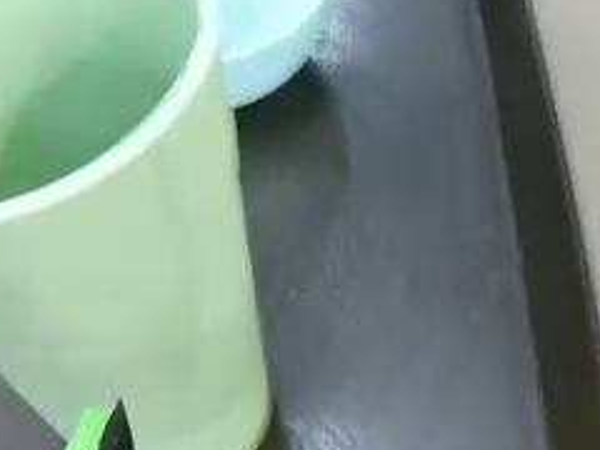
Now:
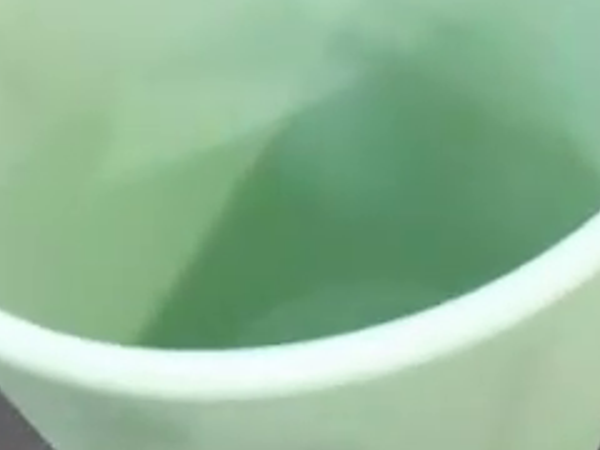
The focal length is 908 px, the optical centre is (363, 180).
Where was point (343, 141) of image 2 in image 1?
[81, 77]
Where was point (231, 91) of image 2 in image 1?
[13, 59]
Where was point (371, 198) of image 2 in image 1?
[103, 108]
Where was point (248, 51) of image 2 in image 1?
[20, 35]
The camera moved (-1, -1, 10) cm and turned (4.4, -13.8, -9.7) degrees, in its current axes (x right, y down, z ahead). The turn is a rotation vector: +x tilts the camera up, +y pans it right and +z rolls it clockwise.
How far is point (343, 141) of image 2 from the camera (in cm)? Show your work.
Match in image 1: (81, 77)
Lens distortion: too large to triangulate
Depth by eye: about 13.5 cm
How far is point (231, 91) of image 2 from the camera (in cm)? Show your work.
Match in image 1: (13, 59)
Lens distortion: too large to triangulate
Depth by eye: about 12.5 cm
